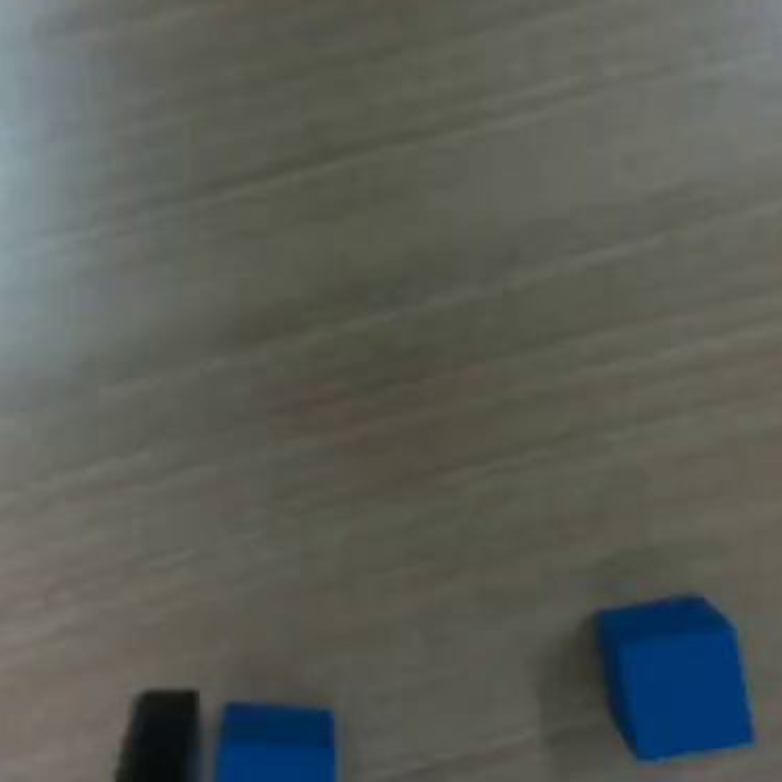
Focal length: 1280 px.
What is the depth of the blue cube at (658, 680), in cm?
27.7
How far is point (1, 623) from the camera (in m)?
0.300
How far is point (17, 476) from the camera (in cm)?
30.0
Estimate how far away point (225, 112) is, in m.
0.299
